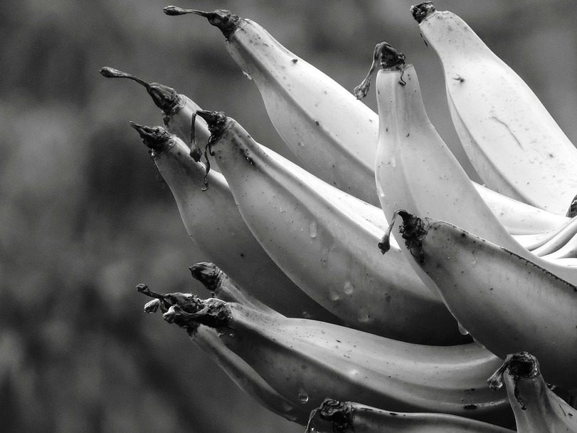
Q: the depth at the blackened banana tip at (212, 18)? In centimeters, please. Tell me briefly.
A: Looks like 40.0 cm.
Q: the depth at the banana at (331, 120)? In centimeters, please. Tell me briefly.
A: Looks like 43.6 cm.
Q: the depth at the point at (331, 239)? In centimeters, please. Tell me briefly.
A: Looks like 35.8 cm.
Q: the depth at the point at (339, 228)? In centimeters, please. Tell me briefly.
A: Looks like 35.9 cm.
